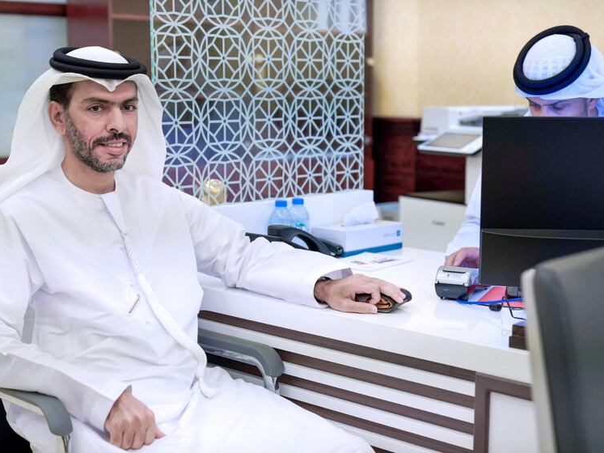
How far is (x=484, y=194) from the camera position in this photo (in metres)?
1.74

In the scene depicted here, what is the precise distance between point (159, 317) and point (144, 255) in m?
0.19

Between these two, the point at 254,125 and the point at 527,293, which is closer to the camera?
the point at 527,293

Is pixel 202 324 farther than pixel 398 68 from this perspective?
No

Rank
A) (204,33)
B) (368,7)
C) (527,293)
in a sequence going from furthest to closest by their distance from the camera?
(368,7)
(204,33)
(527,293)

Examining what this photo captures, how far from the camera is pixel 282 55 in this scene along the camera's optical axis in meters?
2.88

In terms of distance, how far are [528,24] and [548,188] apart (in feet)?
14.4

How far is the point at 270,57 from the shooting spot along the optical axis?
9.30 feet

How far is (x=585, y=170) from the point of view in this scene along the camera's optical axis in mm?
1660

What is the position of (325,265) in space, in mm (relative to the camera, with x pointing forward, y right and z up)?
(2156, 65, -109)

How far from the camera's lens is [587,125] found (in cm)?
165

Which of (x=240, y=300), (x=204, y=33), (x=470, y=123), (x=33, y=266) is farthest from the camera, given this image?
(x=470, y=123)

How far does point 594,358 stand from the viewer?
1.05 m

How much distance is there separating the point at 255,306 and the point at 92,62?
2.55ft

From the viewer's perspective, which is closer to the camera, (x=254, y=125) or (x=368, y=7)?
(x=254, y=125)

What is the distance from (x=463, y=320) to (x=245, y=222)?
40.6 inches

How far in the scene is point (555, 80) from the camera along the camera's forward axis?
2.16 metres

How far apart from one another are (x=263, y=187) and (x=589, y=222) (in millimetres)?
1434

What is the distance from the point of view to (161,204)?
2171 mm

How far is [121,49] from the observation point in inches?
183

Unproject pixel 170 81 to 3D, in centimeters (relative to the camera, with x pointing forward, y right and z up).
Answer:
(259, -44, 48)

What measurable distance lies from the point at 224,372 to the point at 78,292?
19.7 inches

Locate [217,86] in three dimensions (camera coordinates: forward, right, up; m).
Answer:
(2.75, -0.30, 0.50)
